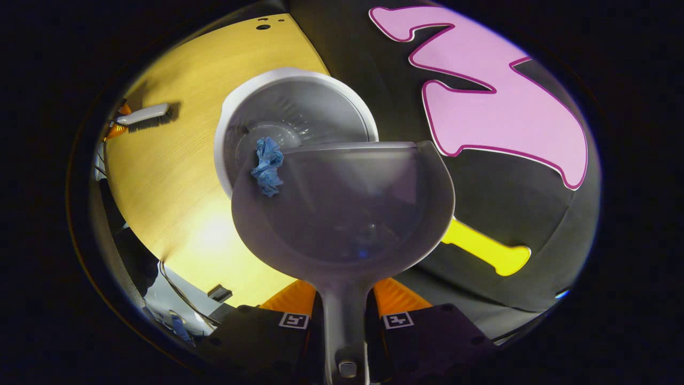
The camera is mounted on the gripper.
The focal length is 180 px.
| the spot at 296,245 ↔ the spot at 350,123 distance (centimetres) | 21.5 |
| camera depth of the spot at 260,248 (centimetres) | 12.5 |
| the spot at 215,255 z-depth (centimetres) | 33.0 |
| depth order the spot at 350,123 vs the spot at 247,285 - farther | spot at 247,285 |
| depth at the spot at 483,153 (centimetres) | 18.9 |
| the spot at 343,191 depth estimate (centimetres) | 17.2 |
